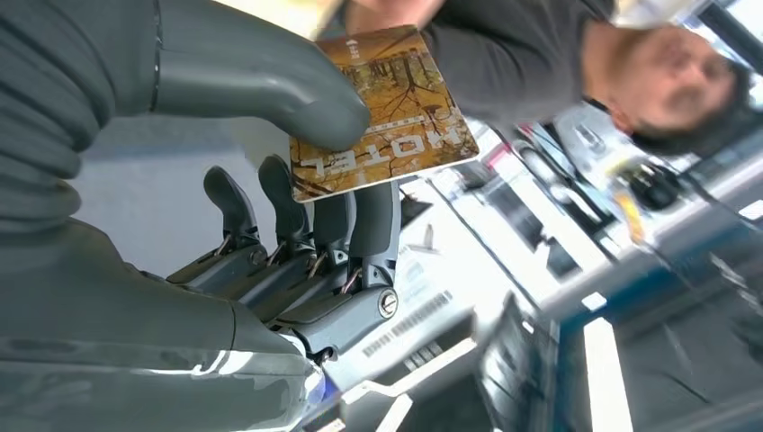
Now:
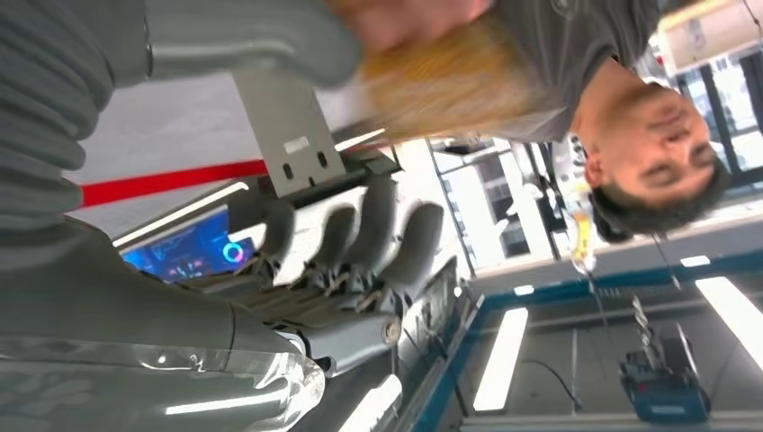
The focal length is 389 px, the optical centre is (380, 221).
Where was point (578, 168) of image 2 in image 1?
[596, 152]
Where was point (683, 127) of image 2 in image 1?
[682, 52]
